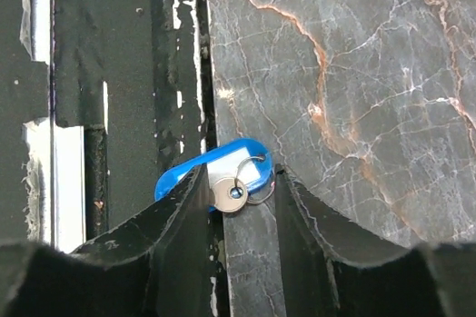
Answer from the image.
Measured along the approach axis, the fingertips are short of the tiny blue key by 0.01 m.
